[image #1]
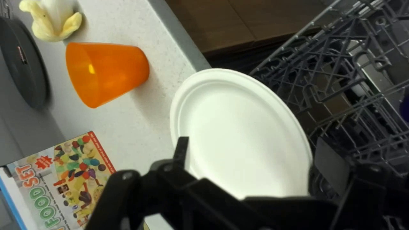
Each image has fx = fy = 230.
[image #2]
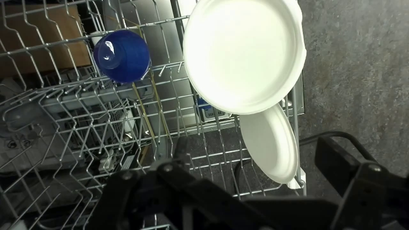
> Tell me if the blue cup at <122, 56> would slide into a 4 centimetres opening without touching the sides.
no
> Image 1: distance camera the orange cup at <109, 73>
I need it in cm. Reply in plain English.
The z-distance from the camera to the orange cup at <109, 73> is 26 centimetres.
